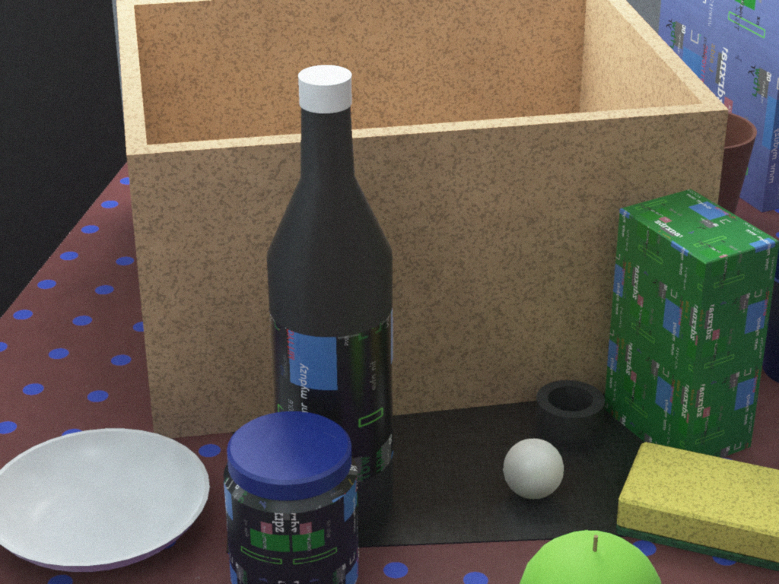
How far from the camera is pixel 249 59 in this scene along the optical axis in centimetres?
125.1

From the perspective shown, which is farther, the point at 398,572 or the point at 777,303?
the point at 777,303

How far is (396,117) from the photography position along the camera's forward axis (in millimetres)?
1300

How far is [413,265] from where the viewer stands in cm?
104.1

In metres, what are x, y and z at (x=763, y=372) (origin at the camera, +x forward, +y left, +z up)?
(1.149, -0.282, -0.061)

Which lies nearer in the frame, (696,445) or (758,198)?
(696,445)

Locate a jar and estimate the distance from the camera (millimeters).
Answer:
(291, 502), 873 millimeters

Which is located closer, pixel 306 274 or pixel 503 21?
pixel 306 274

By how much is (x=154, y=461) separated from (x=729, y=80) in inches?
26.03

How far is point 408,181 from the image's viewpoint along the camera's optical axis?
1.009m

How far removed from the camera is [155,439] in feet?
3.381

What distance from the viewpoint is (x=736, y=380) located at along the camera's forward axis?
1.023 meters

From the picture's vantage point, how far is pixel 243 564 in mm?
905

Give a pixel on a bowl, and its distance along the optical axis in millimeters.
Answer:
[100,499], 1011 millimeters

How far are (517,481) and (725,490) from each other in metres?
0.133

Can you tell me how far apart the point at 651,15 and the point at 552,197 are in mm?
2919

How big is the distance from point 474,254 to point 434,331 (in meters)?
0.065

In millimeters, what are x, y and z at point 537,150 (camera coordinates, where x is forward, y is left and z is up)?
(1014, -98, 94)

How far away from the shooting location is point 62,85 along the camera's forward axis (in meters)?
1.770
